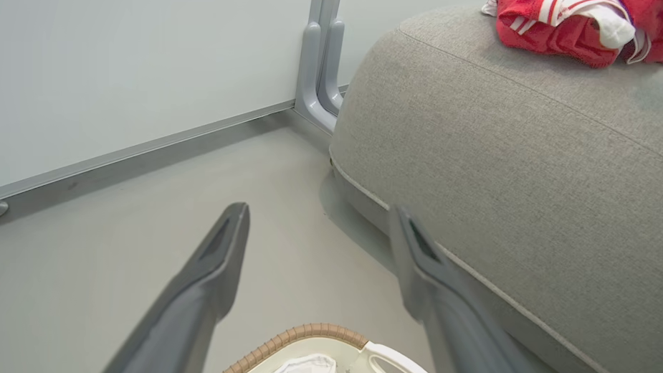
Query: Depth to the spot at pixel [340, 169], please.
Result: 542 millimeters
Query: How far apart are the spot at pixel [340, 169] and the spot at pixel [541, 334] in real space, point to point?
Result: 335 millimeters
Query: Is the distance from the camera to the spot at pixel [175, 174] greater than the distance to the spot at pixel [541, 334]?
Result: Yes
Query: The spot at pixel [560, 198] is less than 600 millimeters from camera, true?
Result: Yes
